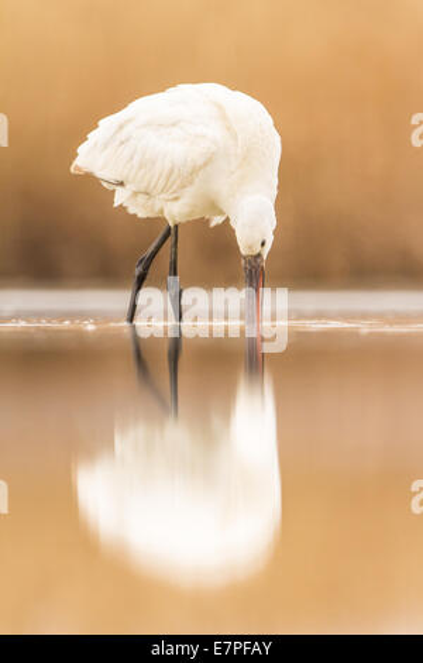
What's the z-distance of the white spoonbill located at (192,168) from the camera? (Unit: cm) 284.9 cm
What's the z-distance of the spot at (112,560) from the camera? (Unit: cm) 140.6 cm
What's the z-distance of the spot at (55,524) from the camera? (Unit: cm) 146.0 cm
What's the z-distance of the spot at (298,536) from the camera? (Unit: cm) 144.0 cm
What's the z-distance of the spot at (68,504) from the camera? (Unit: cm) 149.6 cm
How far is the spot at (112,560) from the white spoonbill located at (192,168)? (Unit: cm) 154.7 cm
